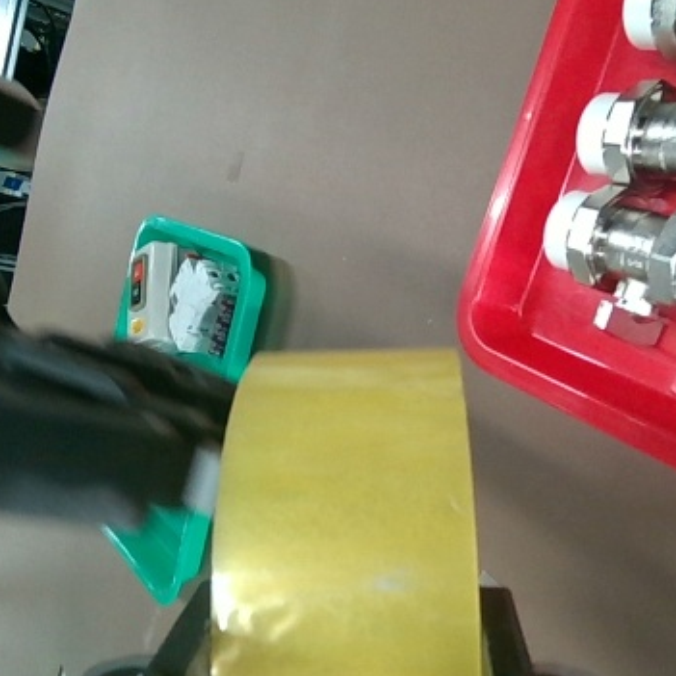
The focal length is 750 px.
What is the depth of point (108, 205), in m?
0.963
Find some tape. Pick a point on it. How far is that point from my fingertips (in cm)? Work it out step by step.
Where the fingertips would meet: at (360, 627), depth ≈ 16.4 cm
Tape: at (347, 626), depth ≈ 12.7 cm
Forward = object depth - fingertip depth = 12.7 - 16.4 = -3.7 cm
Right of the fingertips ≈ 0.0 cm
Down from the fingertips ≈ -1.3 cm
Total distance = √(forward² + right² + down²) = √((-3.7)² + 0.0² + (-1.3)²) = 3.9 cm
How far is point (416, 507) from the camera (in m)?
0.134
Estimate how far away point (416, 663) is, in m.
0.127
